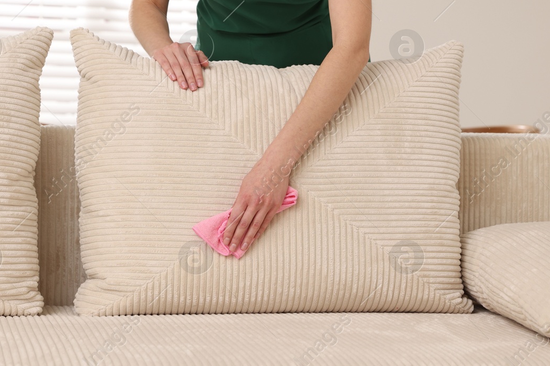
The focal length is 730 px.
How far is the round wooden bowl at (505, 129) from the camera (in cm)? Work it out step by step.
Edges: (461, 128), (538, 128)
Real size ~ 22.0 cm
Apparent size = 538 - 461 = 77 px
Depth = focal length * real size / apparent size = 730 * 22.0 / 77 = 208.6 cm
